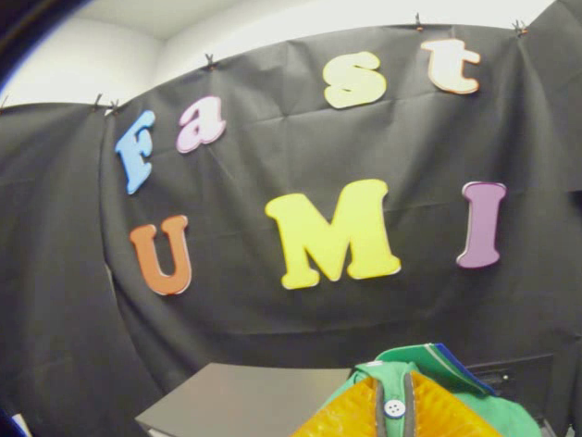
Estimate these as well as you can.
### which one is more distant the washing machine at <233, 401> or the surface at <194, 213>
surface at <194, 213>

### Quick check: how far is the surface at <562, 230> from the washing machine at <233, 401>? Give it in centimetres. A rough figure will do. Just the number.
99

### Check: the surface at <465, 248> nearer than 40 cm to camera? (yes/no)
No

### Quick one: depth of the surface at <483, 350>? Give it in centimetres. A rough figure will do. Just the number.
74

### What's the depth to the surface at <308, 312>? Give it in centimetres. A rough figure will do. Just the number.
90

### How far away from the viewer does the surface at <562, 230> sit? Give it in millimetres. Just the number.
593

